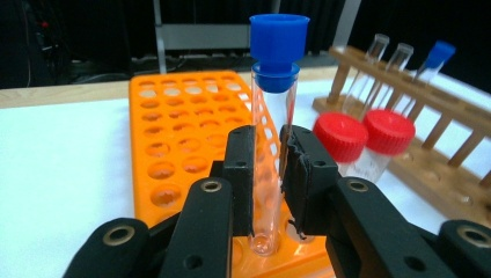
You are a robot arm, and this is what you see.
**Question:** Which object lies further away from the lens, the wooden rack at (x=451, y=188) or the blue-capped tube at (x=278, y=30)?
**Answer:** wooden rack

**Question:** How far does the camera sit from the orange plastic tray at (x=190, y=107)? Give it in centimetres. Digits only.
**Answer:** 23.6

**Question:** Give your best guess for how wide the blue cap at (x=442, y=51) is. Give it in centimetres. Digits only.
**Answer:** 1.6

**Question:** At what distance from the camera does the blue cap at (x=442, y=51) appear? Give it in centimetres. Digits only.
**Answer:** 21.6

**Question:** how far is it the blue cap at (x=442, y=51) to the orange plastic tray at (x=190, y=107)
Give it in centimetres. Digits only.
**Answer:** 22.8

